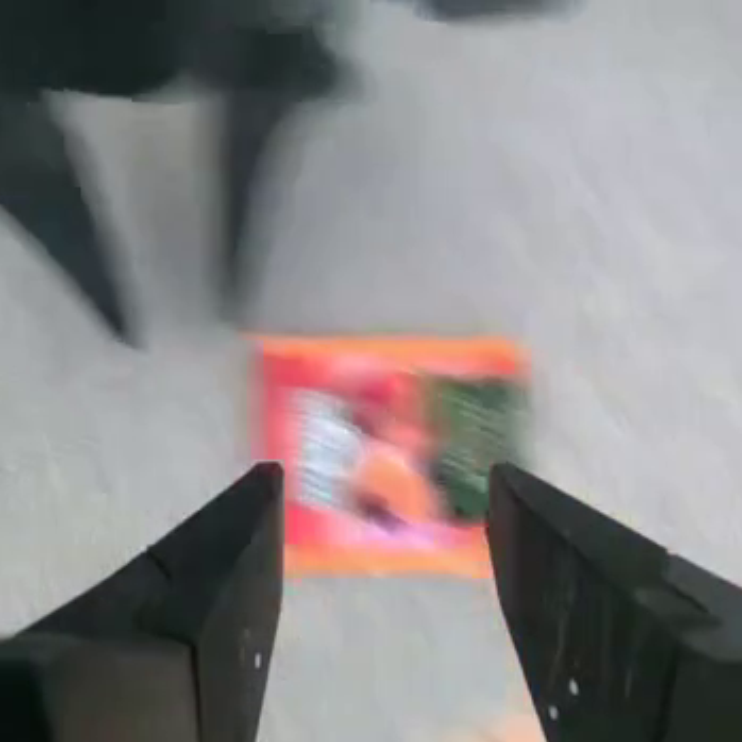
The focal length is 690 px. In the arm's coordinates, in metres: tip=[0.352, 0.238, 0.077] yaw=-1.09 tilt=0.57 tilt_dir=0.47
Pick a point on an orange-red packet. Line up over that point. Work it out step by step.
Orange-red packet: pixel (392, 451)
Where the gripper would land: (368, 516)
Error right in the image: about 0.007 m
Error up in the image: about 0.019 m
Image right, in the arm's axes = (cos(yaw), sin(yaw)) = (cos(-1.09), sin(-1.09)) = (0.462, -0.887)
Image up, in the arm's axes = (-sin(yaw), cos(yaw)) = (0.887, 0.462)
Move = error right * image right + error up * image up = 0.007 * (0.462, -0.887) + 0.019 * (0.887, 0.462) = (0.020, 0.003) m
New position = tip + move = (0.352, 0.238) + (0.020, 0.003) = (0.372, 0.241) m
Length of the move = sqrt(0.020^2 + 0.003^2) = 0.02022 m
Lined up before moving (within 0.02 m)? 0.02022 >= 0.02, so no
